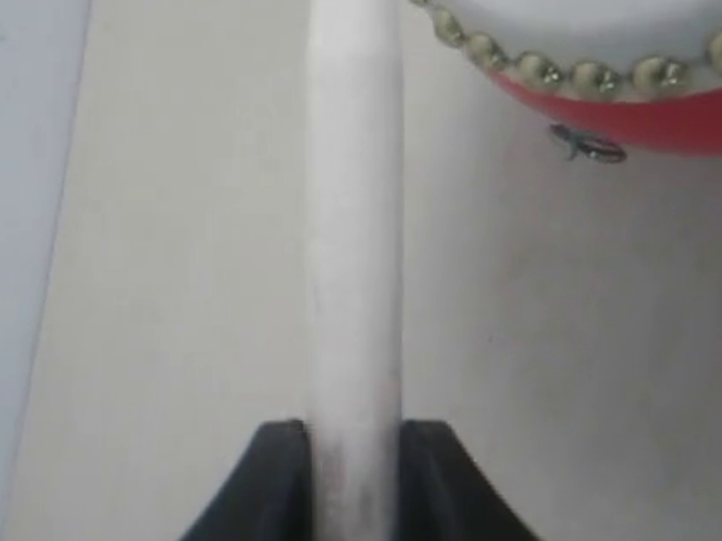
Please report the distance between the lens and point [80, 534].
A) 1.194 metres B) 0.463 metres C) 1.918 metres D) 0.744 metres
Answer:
B)
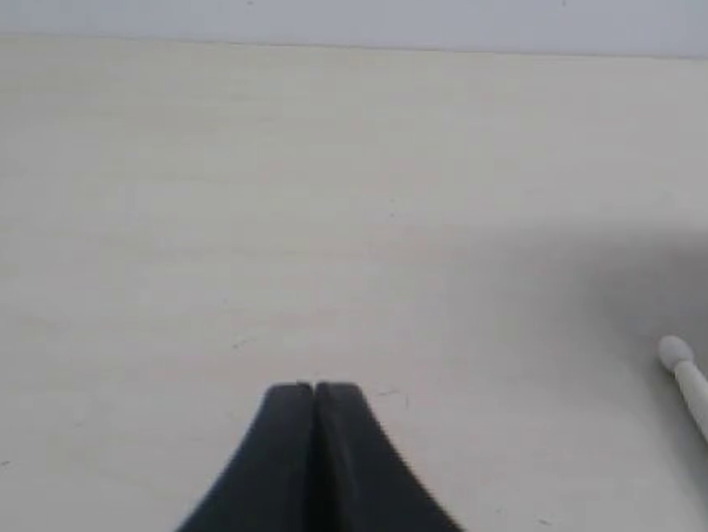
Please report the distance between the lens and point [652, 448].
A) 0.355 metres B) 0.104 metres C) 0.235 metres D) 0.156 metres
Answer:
A)
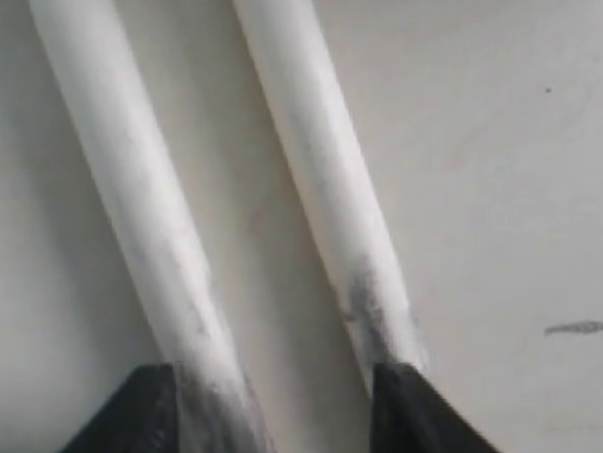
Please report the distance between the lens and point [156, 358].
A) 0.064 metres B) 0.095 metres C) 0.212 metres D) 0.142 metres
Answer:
D)
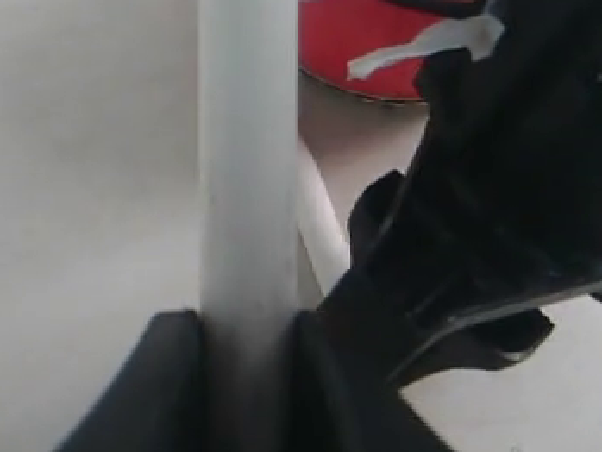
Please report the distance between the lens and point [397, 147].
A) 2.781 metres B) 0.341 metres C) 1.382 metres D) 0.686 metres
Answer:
B)
